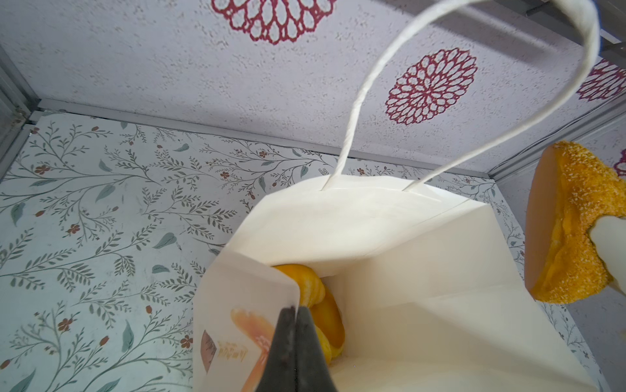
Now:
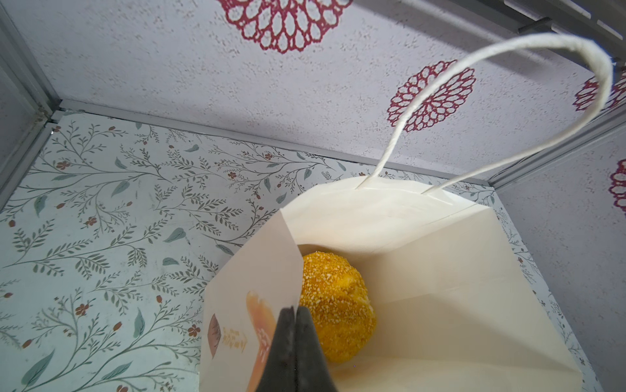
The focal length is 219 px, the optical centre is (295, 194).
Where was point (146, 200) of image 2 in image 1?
[134, 204]
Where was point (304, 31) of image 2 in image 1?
[297, 20]
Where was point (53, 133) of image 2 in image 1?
[31, 135]
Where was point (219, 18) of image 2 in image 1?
[205, 7]
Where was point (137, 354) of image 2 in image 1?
[125, 370]
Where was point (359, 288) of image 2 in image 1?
moved
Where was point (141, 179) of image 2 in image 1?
[127, 182]
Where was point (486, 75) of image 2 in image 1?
[488, 64]
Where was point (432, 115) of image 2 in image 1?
[432, 106]
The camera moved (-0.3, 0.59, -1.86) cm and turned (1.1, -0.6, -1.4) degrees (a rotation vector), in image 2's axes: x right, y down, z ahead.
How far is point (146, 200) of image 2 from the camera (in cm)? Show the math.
Match in image 1: (134, 204)
Lens distortion: small
Corrected for the turn = (134, 204) rotated by (-1.1, 0.6, 1.4) degrees = (137, 204)
Disparity in x = 137 − 146 = -9 px, too small to triangulate
Depth ≈ 36.3 cm
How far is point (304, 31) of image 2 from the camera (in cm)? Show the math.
Match in image 1: (297, 20)
Lens distortion: small, but non-square pixels can throw off triangulation
Depth ≈ 35.7 cm
